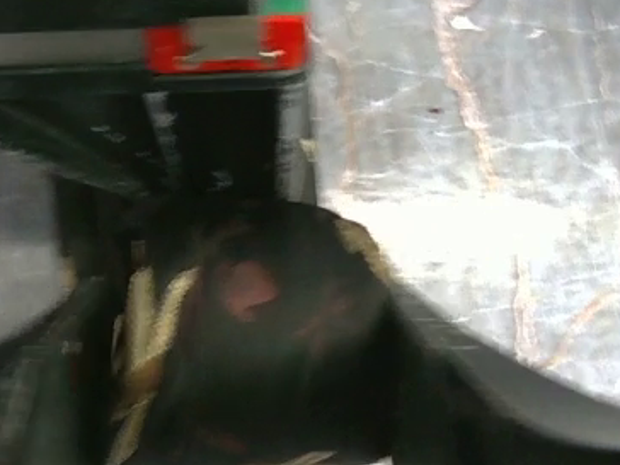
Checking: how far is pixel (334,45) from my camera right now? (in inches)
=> It's about 7.4 in away.
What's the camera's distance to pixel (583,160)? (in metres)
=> Approximately 0.201 m.
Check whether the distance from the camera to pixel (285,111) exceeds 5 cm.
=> yes
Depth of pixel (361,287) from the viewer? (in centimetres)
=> 13.3 cm, roughly.
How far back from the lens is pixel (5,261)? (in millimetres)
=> Estimated at 163 mm.
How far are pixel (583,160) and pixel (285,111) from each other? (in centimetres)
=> I'd say 12.4 cm.
